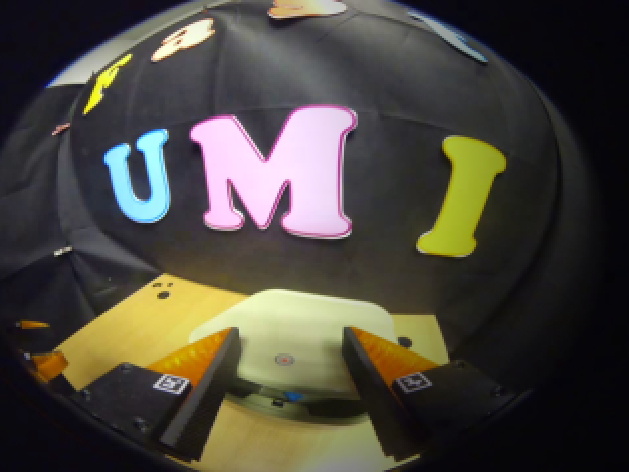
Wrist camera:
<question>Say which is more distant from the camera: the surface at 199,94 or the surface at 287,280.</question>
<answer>surface at 287,280</answer>
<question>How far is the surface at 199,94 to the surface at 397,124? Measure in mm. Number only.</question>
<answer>407</answer>
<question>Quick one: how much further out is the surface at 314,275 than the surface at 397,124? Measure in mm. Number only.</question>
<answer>206</answer>
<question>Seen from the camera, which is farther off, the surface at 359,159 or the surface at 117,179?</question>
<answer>surface at 117,179</answer>
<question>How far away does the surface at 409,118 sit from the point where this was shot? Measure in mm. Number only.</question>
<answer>278</answer>
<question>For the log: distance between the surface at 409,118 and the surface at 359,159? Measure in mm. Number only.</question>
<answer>132</answer>
